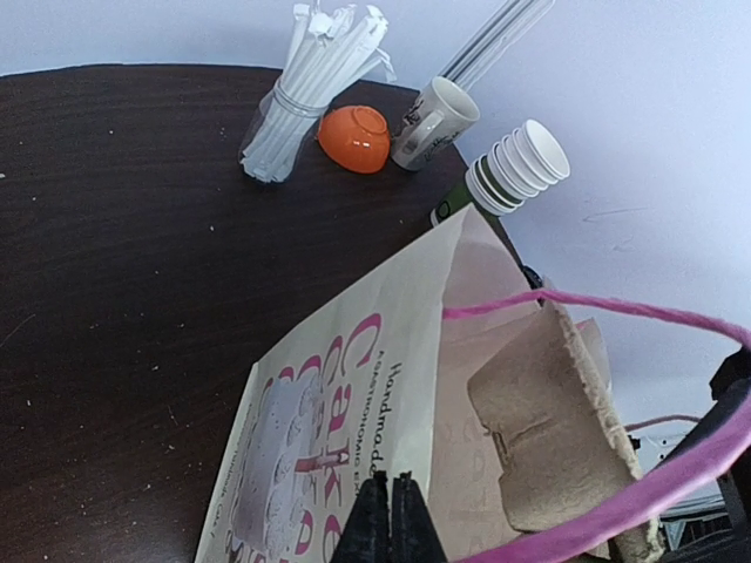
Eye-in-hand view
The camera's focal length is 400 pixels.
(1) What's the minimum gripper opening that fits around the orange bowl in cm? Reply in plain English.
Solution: I'd say 10.3cm.
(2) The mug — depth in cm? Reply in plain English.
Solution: Depth: 50.4cm.
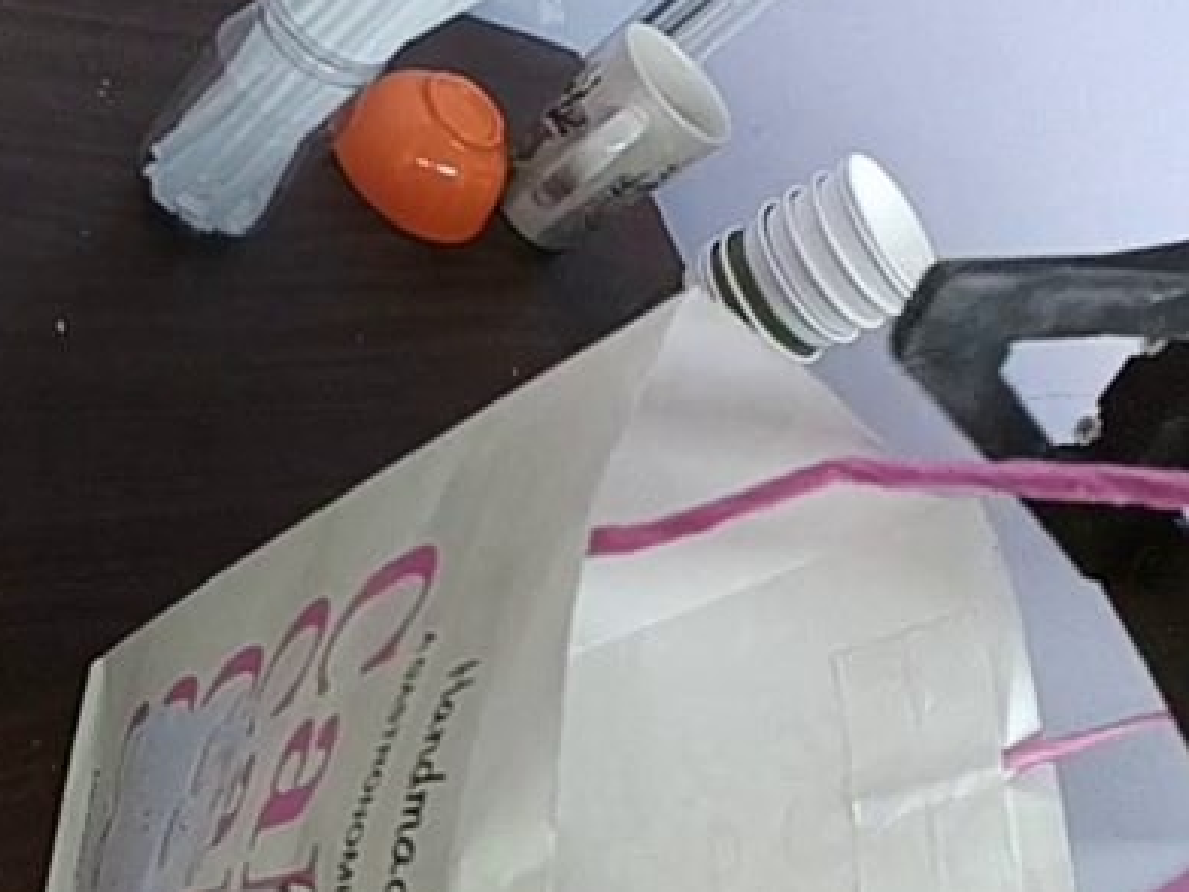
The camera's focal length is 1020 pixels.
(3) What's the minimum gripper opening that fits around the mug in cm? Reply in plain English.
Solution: I'd say 7.7cm.
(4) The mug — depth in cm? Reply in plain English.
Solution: Depth: 54.6cm.
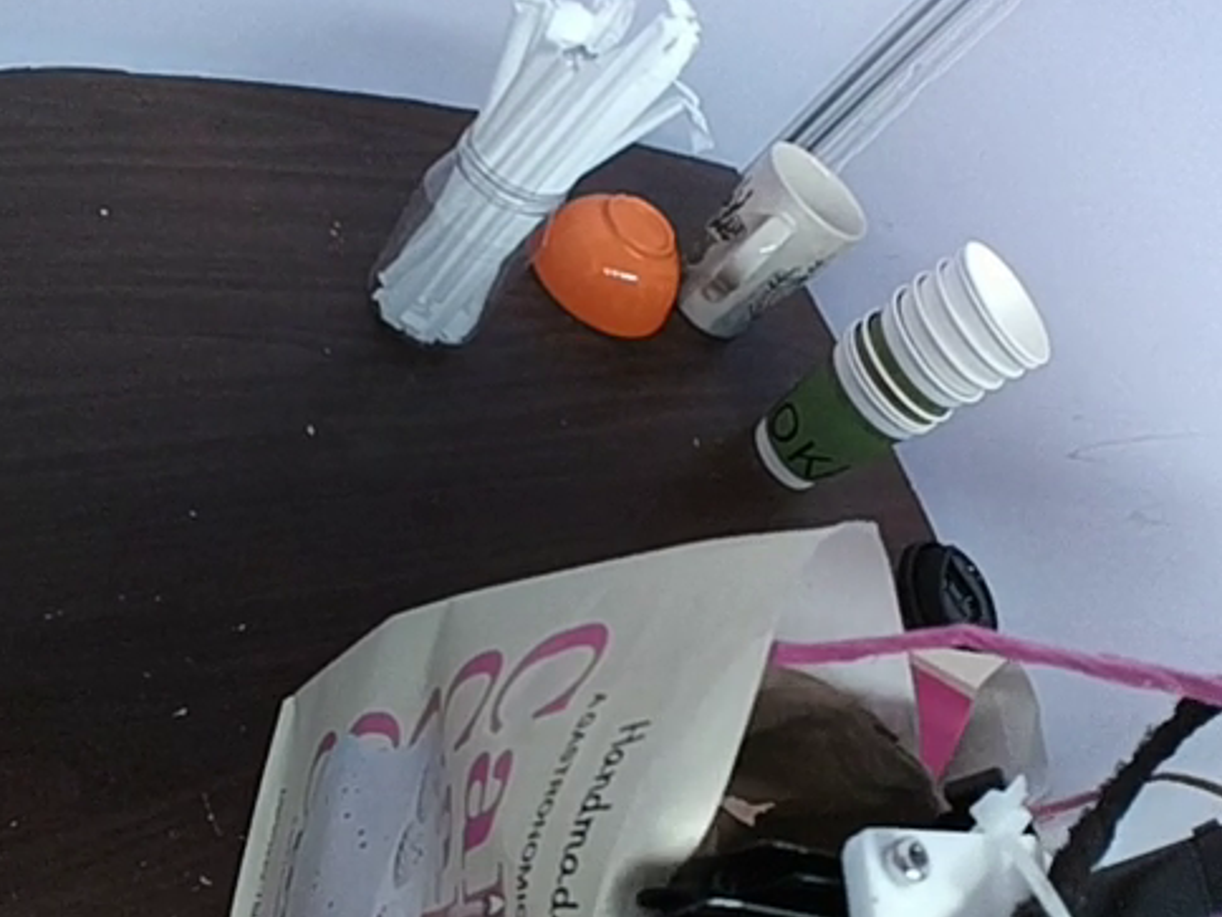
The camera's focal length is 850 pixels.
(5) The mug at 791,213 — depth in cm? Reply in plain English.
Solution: Depth: 52.9cm.
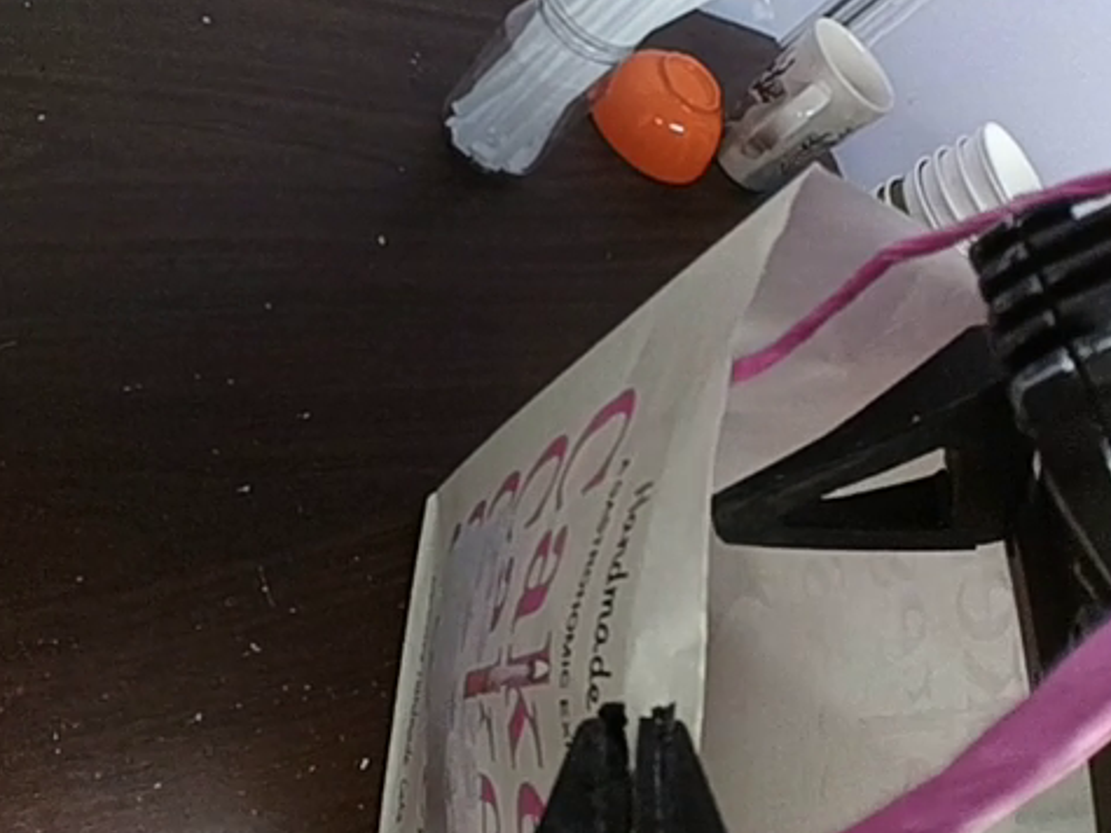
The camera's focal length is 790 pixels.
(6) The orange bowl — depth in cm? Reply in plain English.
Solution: Depth: 55.3cm.
